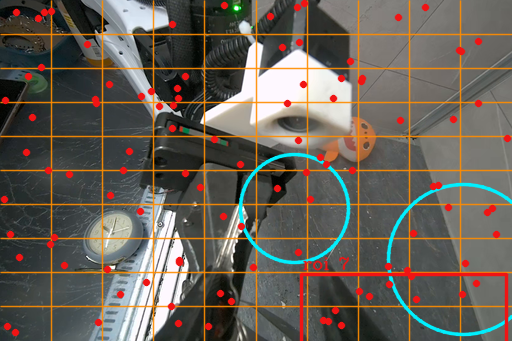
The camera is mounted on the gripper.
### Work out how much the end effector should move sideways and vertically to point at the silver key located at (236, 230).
left: 0.017 m; up: 0.005 m

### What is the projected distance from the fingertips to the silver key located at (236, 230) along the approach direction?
about 0.020 m

